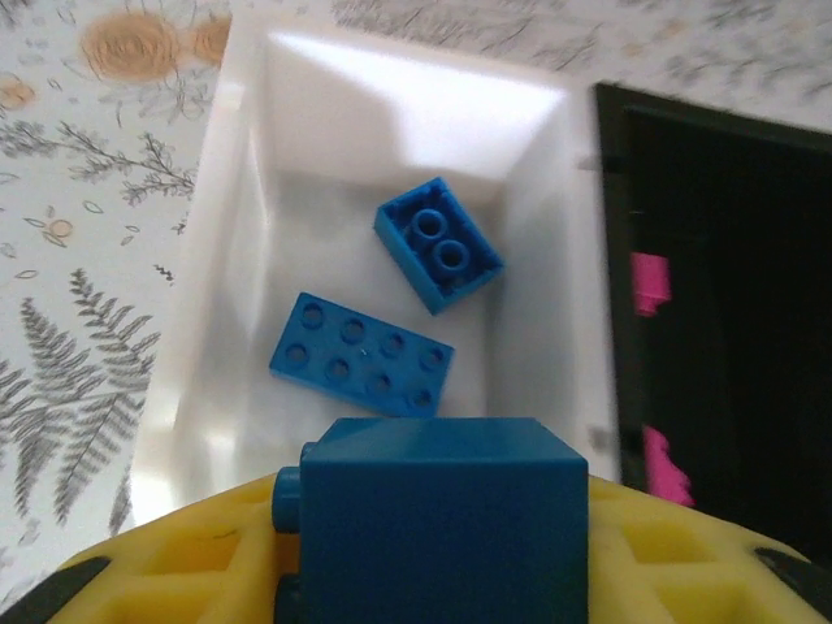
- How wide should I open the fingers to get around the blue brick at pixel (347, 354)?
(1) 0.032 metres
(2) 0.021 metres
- (1)
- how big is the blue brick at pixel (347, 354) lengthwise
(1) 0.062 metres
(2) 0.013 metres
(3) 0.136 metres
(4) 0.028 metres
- (1)
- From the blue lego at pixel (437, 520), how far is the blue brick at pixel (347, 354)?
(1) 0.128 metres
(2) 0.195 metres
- (1)
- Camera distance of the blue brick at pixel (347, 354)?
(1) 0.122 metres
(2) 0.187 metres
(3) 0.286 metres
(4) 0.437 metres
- (2)
